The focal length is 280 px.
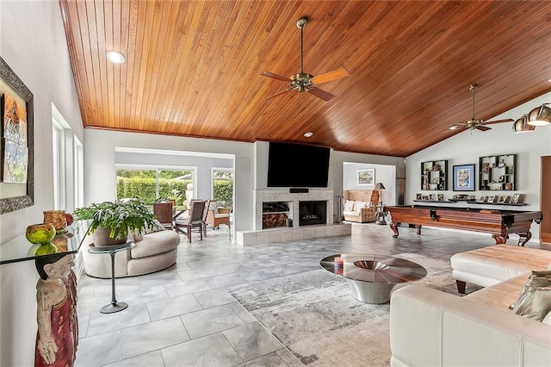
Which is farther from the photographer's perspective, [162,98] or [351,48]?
[162,98]

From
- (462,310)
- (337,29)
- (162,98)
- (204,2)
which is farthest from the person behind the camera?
(162,98)

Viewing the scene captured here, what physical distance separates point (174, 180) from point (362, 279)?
791cm

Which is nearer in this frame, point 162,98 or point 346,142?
point 162,98

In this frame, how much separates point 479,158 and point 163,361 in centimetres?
885

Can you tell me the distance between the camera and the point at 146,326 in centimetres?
261

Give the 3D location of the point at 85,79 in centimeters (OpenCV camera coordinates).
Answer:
(-272, -148, 397)

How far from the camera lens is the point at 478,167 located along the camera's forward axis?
7770 millimetres

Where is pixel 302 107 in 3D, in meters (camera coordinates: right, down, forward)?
(0.53, -1.49, 5.41)

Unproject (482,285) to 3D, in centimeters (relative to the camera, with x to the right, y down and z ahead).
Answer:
(233, 115, 312)

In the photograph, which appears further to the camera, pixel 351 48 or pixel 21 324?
pixel 351 48

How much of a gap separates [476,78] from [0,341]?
22.6ft

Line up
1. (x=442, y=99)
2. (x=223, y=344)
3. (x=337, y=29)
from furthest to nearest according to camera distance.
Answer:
(x=442, y=99) → (x=337, y=29) → (x=223, y=344)

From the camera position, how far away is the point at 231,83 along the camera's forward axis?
14.3ft

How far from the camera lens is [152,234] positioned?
461 centimetres

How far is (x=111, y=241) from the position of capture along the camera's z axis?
272 cm

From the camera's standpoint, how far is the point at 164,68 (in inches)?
152

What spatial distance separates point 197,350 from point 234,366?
38 centimetres

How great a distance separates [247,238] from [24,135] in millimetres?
5000

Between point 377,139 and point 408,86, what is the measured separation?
272 cm

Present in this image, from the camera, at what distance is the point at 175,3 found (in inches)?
114

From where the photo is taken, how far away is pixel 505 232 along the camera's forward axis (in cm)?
503

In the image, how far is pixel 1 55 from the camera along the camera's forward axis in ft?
4.28
